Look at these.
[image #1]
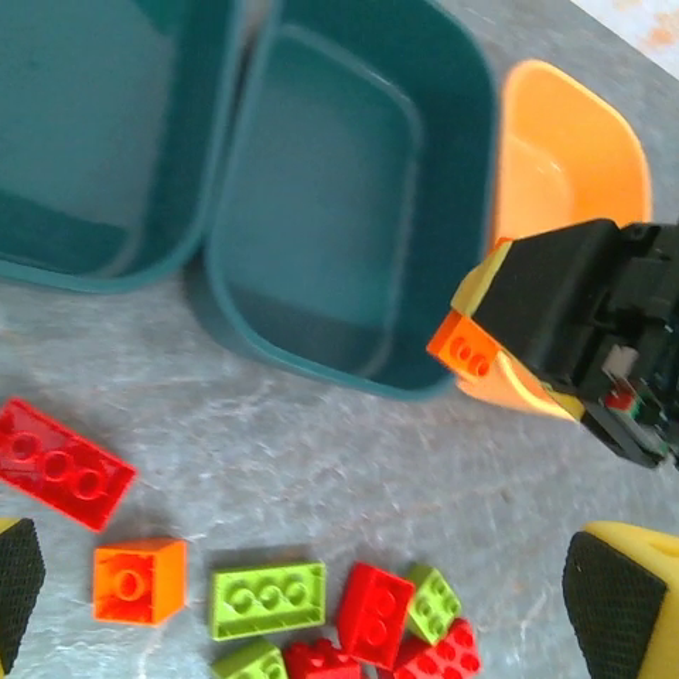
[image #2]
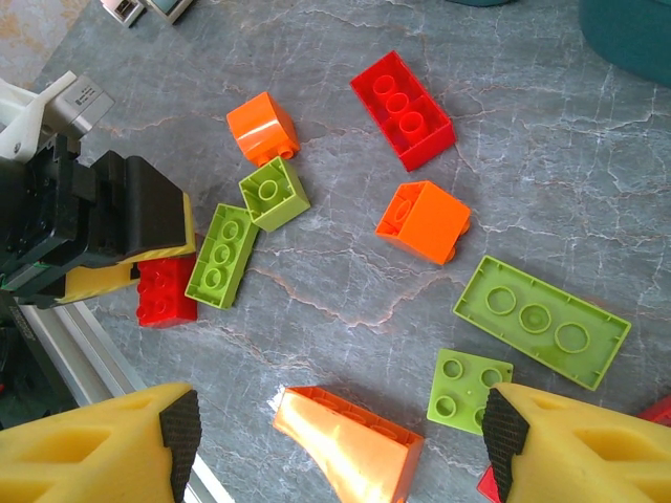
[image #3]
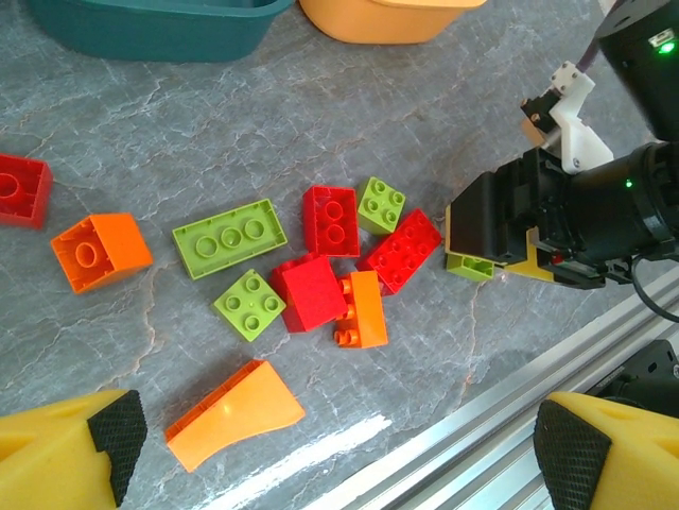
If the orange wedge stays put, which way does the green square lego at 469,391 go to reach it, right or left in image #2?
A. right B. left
B. left
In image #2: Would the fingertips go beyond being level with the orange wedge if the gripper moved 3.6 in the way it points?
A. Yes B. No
A. Yes
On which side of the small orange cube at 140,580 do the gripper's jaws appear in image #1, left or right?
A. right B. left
A. right
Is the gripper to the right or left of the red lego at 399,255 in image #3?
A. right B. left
B. left
